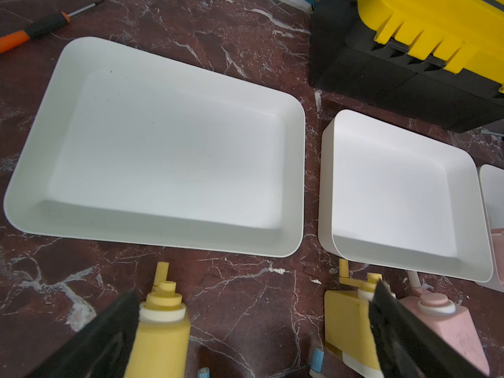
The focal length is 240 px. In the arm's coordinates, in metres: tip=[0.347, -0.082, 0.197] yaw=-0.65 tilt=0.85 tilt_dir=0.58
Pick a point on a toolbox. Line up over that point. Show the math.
Toolbox: at (455, 39)
Where the gripper would land: (194, 268)
Offset right in the image ≈ 0.237 m
Offset up in the image ≈ 0.215 m
Image right, in the arm's axes = (cos(yaw), sin(yaw)) = (cos(-0.65), sin(-0.65)) = (0.796, -0.605)
Image up, in the arm's axes = (-sin(yaw), cos(yaw)) = (0.605, 0.796)
Move = offset right × image right + offset up × image up = 0.237 × (0.796, -0.605) + 0.215 × (0.605, 0.796) = (0.319, 0.028) m
Goal = tip + move = (0.347, -0.082) + (0.319, 0.028) = (0.666, -0.054) m
Distance to move = √(0.319² + 0.028²) = 0.320 m
Already lined up (within 0.02 m)? 0.320 ≥ 0.02, so no
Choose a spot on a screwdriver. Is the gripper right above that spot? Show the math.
Screwdriver: at (51, 22)
Where the gripper would land: (194, 268)
Offset right in the image ≈ -0.176 m
Offset up in the image ≈ 0.247 m
Image right, in the arm's axes = (cos(yaw), sin(yaw)) = (cos(-0.65), sin(-0.65)) = (0.796, -0.605)
Image up, in the arm's axes = (-sin(yaw), cos(yaw)) = (0.605, 0.796)
Move = offset right × image right + offset up × image up = -0.176 × (0.796, -0.605) + 0.247 × (0.605, 0.796) = (0.009, 0.303) m
Goal = tip + move = (0.347, -0.082) + (0.009, 0.303) = (0.356, 0.221) m
Distance to move = √(0.009² + 0.303²) = 0.303 m
Lined up (within 0.02 m)? 0.303 ≥ 0.02, so no
